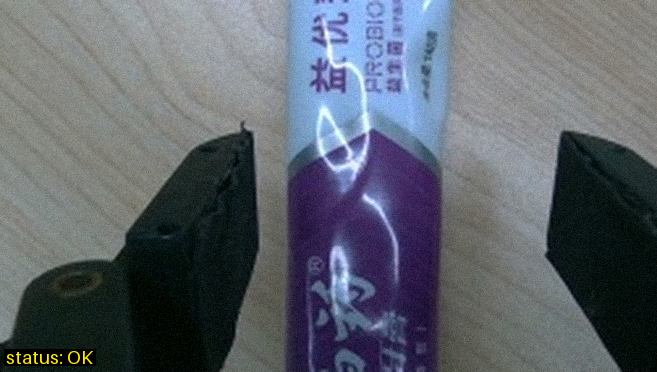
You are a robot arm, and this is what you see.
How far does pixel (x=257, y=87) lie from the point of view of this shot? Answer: 142 mm
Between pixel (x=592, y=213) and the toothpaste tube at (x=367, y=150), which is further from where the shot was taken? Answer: the toothpaste tube at (x=367, y=150)
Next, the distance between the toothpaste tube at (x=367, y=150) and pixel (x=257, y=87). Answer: 38 mm
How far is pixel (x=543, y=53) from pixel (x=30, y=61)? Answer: 129 mm
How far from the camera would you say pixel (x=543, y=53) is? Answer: 138 mm
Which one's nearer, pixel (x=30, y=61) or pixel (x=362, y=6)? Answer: pixel (x=362, y=6)
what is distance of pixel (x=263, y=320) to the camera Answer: 141 mm
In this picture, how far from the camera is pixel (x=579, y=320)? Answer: 137 mm
